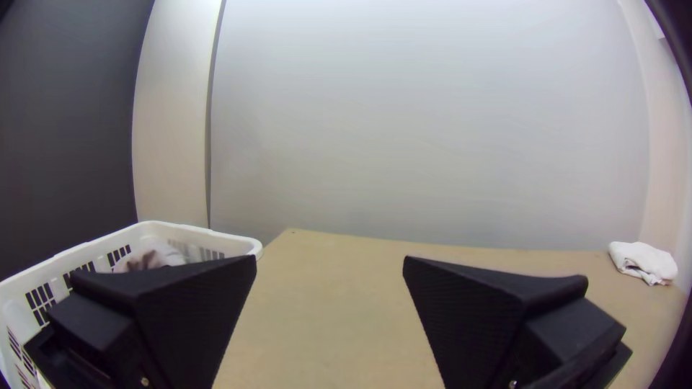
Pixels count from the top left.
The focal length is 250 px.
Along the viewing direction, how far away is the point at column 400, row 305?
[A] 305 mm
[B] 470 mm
[A] 305 mm
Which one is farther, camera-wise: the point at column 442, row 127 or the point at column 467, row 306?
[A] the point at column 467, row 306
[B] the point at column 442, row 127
[B] the point at column 442, row 127
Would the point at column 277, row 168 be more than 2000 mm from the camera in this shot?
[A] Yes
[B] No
[B] No
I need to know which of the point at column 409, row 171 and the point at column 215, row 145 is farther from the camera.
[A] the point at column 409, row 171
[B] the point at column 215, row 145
[B] the point at column 215, row 145
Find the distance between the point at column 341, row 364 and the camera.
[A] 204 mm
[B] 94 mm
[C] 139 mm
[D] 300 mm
[A] 204 mm
